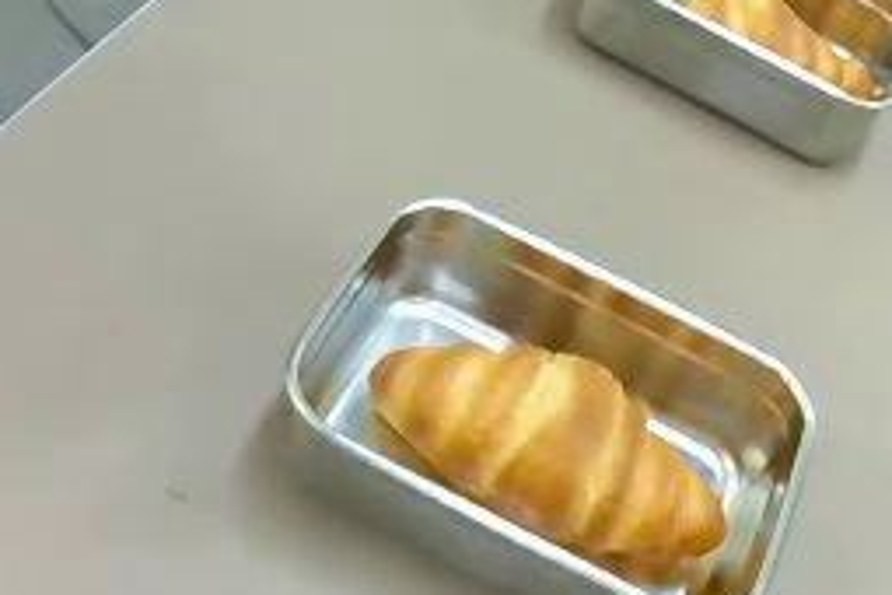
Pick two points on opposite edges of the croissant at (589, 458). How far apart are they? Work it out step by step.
Physical size: about 14.3 cm
Edge pixels: (387, 358), (722, 525)
Apparent size = sqrt((722 - 387)^2 + (525 - 358)^2) = 374 px
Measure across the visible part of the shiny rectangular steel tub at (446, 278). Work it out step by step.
Physical size: about 12.6 cm
Edge pixels: (478, 576), (623, 284)
Apparent size = sqrt((623 - 478)^2 + (576 - 284)^2) = 326 px
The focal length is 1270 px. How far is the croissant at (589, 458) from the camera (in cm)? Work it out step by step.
Depth = focal length * physical size / apparent size = 1270 * 14.3 / 374 = 48.6 cm
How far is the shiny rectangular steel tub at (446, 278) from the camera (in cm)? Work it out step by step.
Depth = focal length * physical size / apparent size = 1270 * 12.6 / 326 = 49.1 cm
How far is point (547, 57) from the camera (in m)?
0.66
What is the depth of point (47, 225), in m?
0.52
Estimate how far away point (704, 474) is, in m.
0.49
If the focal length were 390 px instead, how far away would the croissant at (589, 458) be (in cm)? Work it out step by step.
Depth = focal length * physical size / apparent size = 390 * 14.3 / 374 = 14.9 cm
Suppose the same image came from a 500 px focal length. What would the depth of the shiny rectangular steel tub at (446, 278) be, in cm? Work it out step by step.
Depth = focal length * physical size / apparent size = 500 * 12.6 / 326 = 19.3 cm
